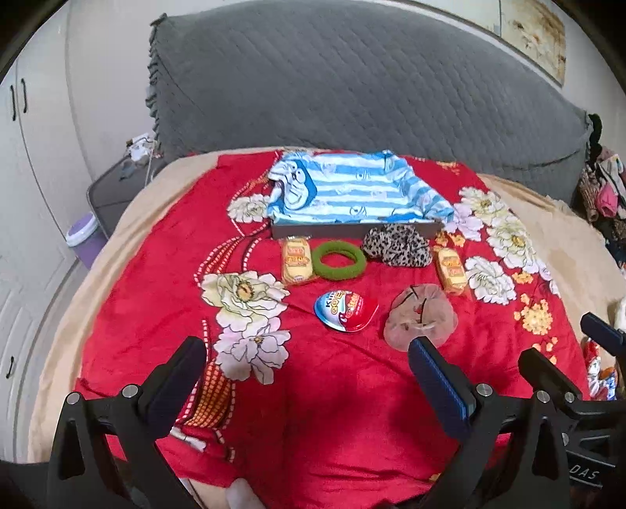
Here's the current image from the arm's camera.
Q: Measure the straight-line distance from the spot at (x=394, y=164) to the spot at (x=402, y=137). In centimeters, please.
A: It comes to 29.2 centimeters.
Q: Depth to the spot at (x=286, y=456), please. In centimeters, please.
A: That's 18.6 centimeters.
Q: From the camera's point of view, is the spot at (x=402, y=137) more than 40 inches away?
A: No
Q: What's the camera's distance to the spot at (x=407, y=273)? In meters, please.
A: Its depth is about 0.348 meters.
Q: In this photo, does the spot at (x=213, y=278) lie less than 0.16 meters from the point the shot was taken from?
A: No
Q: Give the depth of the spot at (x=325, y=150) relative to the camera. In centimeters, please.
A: Depth: 72.3 centimeters.
